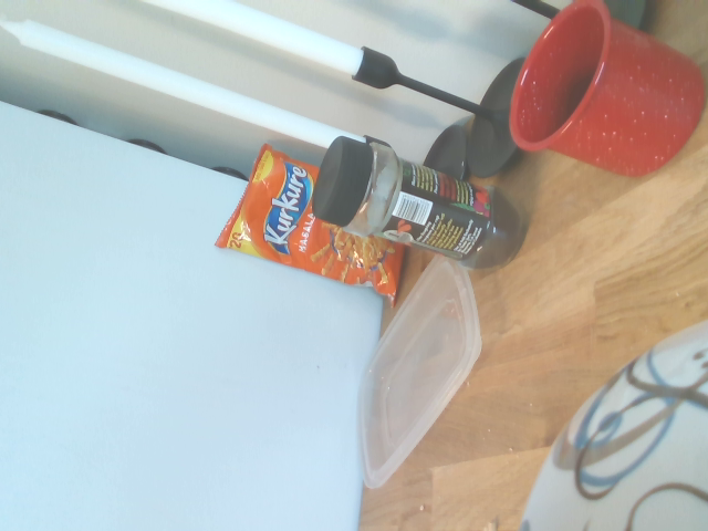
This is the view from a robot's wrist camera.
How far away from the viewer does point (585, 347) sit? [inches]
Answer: 16.2
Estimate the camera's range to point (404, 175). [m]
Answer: 0.482
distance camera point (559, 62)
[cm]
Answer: 41.7
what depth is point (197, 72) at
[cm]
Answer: 66.7
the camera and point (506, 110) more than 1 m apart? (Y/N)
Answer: N
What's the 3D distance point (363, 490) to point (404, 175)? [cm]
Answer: 33.3
